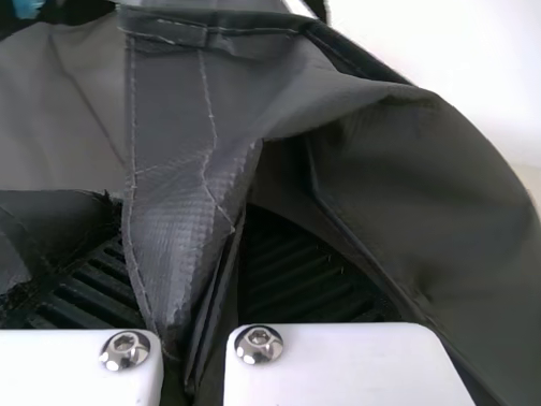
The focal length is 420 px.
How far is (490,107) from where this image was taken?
430 millimetres

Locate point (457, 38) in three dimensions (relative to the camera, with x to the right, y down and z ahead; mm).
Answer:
(174, -153, 393)

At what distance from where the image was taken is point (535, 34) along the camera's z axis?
0.342 metres

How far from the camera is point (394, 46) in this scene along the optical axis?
0.454 metres

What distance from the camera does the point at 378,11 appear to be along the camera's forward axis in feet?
1.424

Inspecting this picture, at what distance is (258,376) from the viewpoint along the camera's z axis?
6.5 cm

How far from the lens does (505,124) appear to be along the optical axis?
0.432 meters

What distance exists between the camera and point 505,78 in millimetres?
392

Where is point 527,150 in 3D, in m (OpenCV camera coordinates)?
(0.261, -0.053, 0.438)

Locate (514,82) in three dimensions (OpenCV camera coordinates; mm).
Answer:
(220, -110, 387)

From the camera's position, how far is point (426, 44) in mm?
424

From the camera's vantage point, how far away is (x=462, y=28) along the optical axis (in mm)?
382
